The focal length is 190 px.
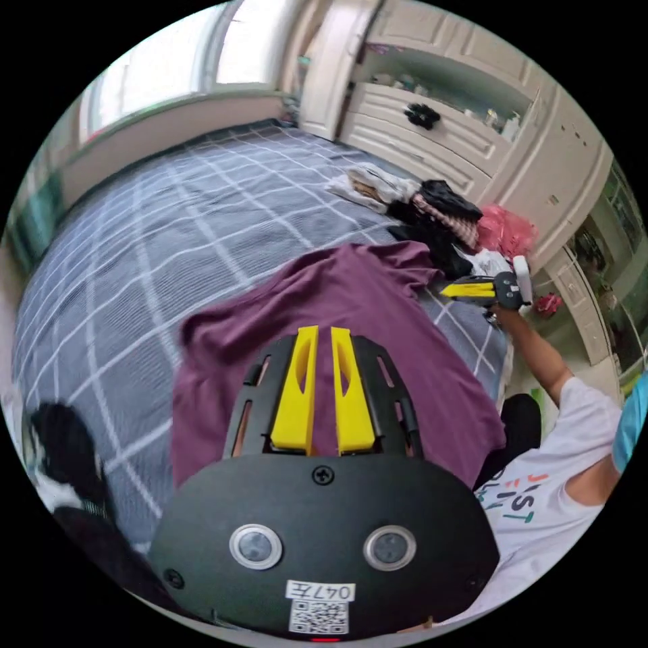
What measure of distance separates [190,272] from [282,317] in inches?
9.05

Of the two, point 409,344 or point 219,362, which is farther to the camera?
point 409,344

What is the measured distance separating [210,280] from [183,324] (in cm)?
11.9

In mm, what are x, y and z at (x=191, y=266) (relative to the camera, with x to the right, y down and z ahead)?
(-290, -136, 335)

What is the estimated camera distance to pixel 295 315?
1.099ft

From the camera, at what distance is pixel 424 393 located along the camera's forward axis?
317 millimetres

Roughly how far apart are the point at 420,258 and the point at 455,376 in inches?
12.09

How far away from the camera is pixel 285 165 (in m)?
0.657

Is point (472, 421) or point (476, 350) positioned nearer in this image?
point (472, 421)

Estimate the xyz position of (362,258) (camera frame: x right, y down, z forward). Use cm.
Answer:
(8.8, -17.0, 43.2)

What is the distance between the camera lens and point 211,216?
0.426 metres

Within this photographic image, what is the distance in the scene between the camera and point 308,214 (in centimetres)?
49.6

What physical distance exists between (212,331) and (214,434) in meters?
0.156

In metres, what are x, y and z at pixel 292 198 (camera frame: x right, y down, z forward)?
(-0.109, -0.426, 0.526)

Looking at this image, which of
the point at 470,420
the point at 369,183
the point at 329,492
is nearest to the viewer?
the point at 329,492

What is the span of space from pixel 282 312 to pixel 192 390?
197 mm

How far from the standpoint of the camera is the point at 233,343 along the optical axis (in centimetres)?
28.1

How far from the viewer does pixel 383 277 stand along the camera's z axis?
0.416 m

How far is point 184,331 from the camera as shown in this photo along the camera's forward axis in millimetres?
252

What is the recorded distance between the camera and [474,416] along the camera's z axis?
0.316 meters

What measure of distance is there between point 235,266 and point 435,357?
0.464 m

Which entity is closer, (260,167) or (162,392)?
(162,392)

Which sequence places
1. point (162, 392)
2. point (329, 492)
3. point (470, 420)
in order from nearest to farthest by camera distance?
1. point (329, 492)
2. point (162, 392)
3. point (470, 420)
